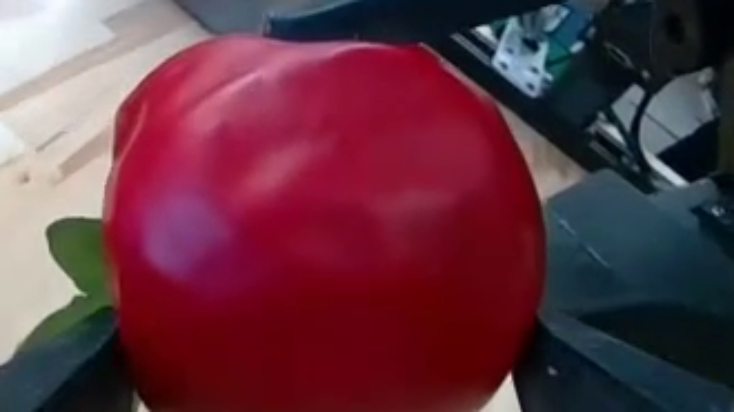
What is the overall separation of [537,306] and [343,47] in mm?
42

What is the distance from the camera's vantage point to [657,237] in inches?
6.28

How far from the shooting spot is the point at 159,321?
8.2cm

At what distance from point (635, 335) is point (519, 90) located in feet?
1.862

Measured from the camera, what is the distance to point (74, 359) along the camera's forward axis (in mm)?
80

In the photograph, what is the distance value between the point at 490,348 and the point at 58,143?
27.1cm

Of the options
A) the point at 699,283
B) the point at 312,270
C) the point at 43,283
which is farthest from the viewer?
the point at 43,283

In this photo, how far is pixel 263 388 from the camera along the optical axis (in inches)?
3.27

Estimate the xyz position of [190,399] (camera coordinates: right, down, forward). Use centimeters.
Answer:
(-2.1, 2.3, 8.4)

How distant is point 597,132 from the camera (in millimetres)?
712

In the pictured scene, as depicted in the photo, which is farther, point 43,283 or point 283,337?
point 43,283

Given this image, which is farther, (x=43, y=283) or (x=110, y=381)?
(x=43, y=283)

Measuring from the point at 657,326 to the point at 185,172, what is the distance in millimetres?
95

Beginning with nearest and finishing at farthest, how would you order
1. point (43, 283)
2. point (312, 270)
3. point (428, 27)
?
point (312, 270) → point (428, 27) → point (43, 283)

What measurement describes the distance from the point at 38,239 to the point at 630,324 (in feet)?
0.716

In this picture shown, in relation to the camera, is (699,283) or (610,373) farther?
(699,283)

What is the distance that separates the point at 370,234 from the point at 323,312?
0.010 m

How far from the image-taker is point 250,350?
8.2cm

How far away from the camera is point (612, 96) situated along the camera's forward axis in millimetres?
679

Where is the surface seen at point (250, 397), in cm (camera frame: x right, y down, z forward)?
(-1.4, 2.3, 8.3)

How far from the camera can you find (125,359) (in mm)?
92

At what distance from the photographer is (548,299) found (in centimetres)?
14.3

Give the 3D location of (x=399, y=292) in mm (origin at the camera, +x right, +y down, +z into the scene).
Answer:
(3, 10, 84)
